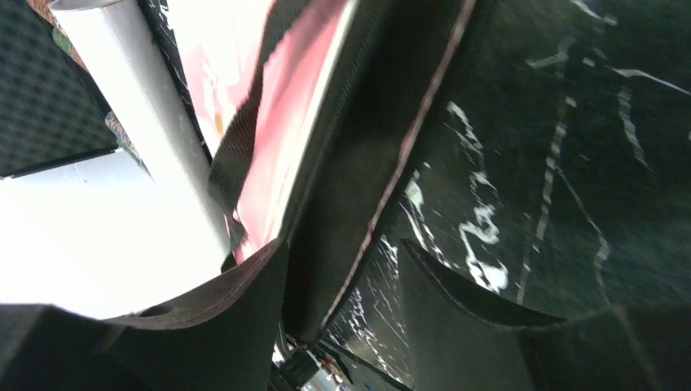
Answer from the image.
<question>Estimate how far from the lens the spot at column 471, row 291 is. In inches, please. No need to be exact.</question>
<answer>about 3 inches</answer>
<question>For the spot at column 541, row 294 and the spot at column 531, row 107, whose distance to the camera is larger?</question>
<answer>the spot at column 541, row 294</answer>
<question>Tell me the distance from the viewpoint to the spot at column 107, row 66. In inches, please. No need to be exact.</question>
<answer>about 12 inches</answer>
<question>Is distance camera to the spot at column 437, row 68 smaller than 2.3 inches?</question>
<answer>no</answer>
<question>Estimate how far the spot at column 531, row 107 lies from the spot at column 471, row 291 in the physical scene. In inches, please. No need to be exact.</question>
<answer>about 3 inches</answer>
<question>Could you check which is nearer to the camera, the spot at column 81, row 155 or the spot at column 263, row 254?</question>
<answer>the spot at column 263, row 254</answer>
